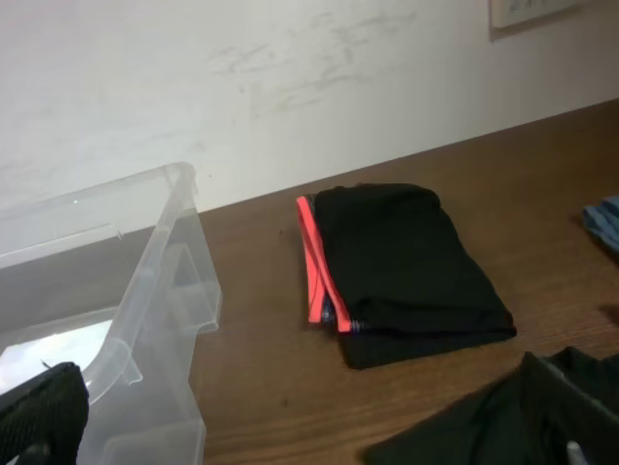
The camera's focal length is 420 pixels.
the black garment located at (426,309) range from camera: 0.304 m
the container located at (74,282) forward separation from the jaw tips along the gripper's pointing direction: 0.303 m
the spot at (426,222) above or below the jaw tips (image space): above
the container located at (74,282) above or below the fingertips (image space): above
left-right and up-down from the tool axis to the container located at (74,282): left by 0.223 m / down by 0.160 m
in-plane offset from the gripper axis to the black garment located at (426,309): right by 0.102 m / down by 0.107 m
